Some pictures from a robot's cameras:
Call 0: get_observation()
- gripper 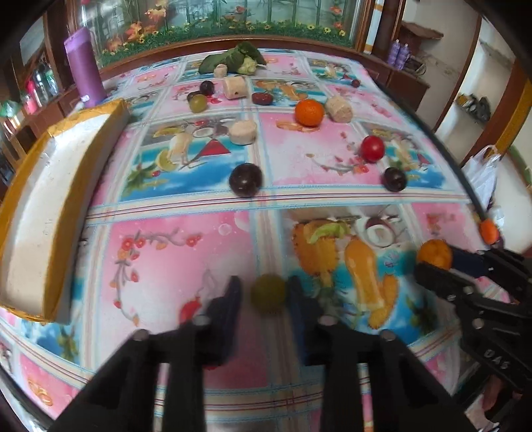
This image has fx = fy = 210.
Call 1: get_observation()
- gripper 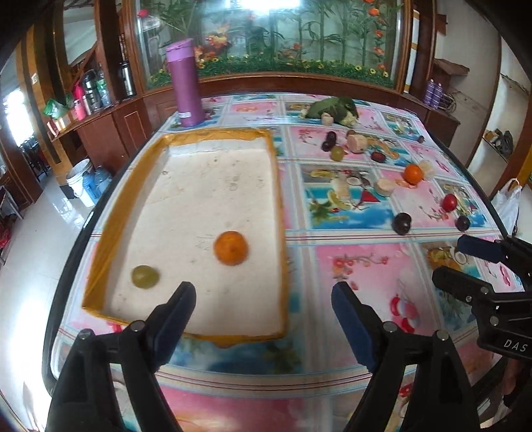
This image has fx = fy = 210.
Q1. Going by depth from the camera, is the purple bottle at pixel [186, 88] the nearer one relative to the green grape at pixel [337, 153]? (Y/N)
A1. N

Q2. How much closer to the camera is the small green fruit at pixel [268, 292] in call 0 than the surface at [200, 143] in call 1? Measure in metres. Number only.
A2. 0.196

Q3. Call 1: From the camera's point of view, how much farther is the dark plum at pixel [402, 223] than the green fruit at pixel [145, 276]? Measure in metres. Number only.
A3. 0.035

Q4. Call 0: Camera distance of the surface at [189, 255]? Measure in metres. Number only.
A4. 0.135

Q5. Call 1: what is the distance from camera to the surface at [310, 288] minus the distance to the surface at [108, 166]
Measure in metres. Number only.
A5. -1.042

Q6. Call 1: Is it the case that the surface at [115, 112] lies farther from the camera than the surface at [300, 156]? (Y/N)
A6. Y

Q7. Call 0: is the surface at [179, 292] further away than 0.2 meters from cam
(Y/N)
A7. N

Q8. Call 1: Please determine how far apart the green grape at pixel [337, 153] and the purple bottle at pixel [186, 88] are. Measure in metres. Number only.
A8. 0.348

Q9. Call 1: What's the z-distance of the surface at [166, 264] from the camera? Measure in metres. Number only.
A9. 0.197

